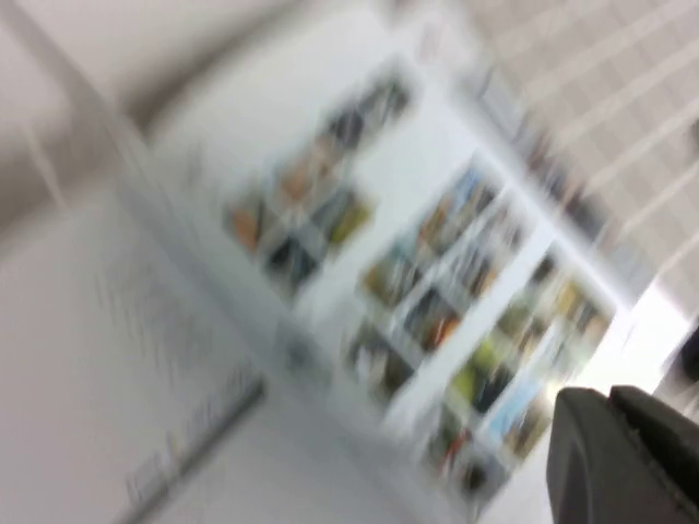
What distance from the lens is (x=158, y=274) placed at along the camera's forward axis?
0.370 metres

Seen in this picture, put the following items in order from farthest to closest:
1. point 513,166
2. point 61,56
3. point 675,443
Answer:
point 513,166
point 61,56
point 675,443

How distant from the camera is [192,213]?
0.383 metres

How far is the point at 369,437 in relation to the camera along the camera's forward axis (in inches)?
14.82

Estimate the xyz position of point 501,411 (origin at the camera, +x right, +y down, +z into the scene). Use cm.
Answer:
(9.0, 8.1, 38.0)

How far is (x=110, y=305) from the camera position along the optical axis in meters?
0.353

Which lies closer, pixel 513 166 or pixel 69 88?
pixel 69 88

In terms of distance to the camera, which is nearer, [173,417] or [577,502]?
[577,502]

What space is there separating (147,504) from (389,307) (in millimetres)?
164

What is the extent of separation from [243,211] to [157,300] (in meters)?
0.070

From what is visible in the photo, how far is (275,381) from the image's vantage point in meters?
0.371

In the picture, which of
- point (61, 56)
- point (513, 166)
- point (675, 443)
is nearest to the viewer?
point (675, 443)

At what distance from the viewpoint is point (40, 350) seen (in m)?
0.336

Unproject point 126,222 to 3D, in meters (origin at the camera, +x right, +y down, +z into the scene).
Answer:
(-0.124, -0.027, 0.377)

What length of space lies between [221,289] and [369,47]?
196 millimetres

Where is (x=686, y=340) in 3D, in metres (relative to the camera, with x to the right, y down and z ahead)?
(0.243, 0.050, 0.474)

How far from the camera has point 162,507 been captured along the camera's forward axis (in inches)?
12.95

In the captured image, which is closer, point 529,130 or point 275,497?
point 275,497

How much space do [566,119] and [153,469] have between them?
1.307ft

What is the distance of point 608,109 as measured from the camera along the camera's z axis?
54.4cm

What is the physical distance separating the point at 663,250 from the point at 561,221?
0.103 m

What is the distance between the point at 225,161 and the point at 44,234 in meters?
0.105

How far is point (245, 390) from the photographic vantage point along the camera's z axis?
1.183 feet
